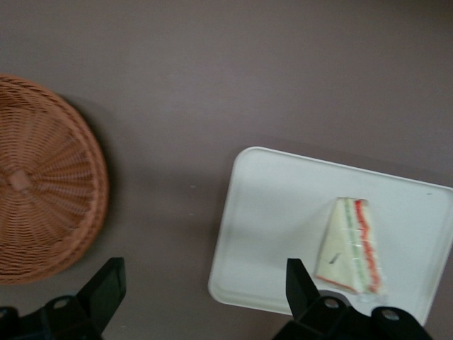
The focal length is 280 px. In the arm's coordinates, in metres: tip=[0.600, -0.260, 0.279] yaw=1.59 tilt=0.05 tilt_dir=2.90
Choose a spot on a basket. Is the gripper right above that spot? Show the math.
Basket: pixel (54, 180)
Going straight down, the gripper lands at: (217, 186)
Offset right in the picture ≈ -0.248 m
Offset up in the picture ≈ 0.014 m
Picture right, in the arm's axes = (cos(yaw), sin(yaw)) = (cos(1.59), sin(1.59)) = (-0.019, 1.000)
Picture up, in the arm's axes = (-sin(yaw), cos(yaw)) = (-1.000, -0.019)
Move = offset right * picture right + offset up * picture up = -0.248 * (-0.019, 1.000) + 0.014 * (-1.000, -0.019) = (-0.009, -0.248) m
New position = tip + move = (0.600, -0.260) + (-0.009, -0.248) = (0.591, -0.508) m
Distance to move = sqrt((-0.009)^2 + (-0.248)^2) = 0.248 m
Lined up (within 0.02 m)? 0.248 >= 0.02, so no
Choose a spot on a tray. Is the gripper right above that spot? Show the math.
Tray: pixel (282, 193)
Going straight down, the gripper lands at: (217, 186)
Offset right in the picture ≈ 0.103 m
Offset up in the picture ≈ -0.011 m
Picture right, in the arm's axes = (cos(yaw), sin(yaw)) = (cos(1.59), sin(1.59)) = (-0.019, 1.000)
Picture up, in the arm's axes = (-sin(yaw), cos(yaw)) = (-1.000, -0.019)
Move = offset right * picture right + offset up * picture up = 0.103 * (-0.019, 1.000) + (-0.011) * (-1.000, -0.019) = (0.009, 0.103) m
New position = tip + move = (0.600, -0.260) + (0.009, 0.103) = (0.609, -0.157) m
Distance to move = sqrt(0.009^2 + 0.103^2) = 0.103 m
Lined up (within 0.02 m)? 0.103 >= 0.02, so no
